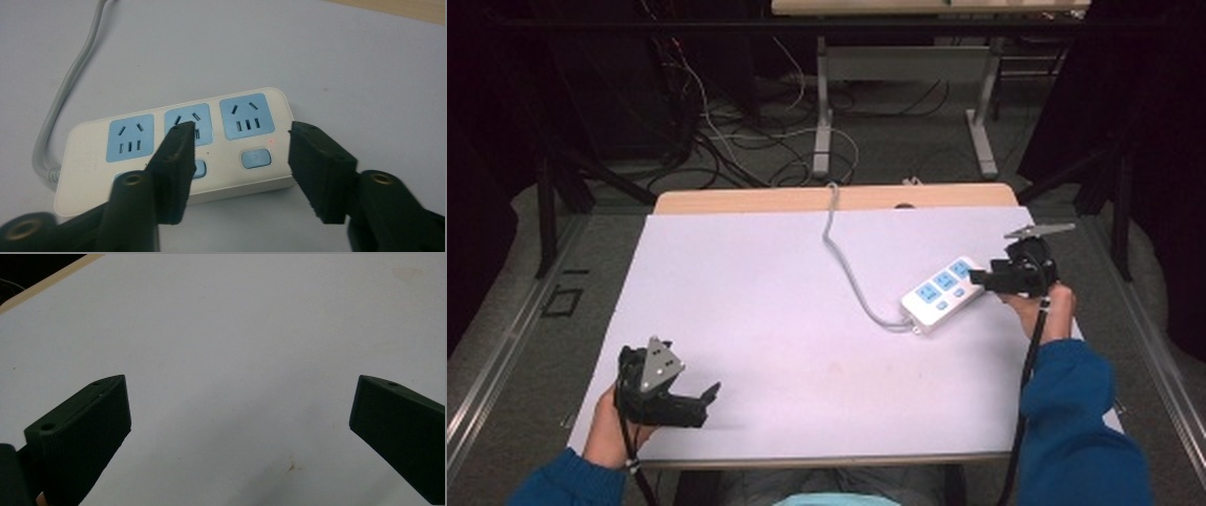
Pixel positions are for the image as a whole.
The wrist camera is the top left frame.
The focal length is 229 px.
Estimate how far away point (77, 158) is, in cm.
16.0
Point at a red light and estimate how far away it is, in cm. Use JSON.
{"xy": [272, 142], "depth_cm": 14.9}
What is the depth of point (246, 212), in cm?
15.8
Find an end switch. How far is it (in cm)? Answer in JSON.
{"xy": [254, 158], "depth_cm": 14.5}
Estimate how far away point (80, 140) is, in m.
0.167
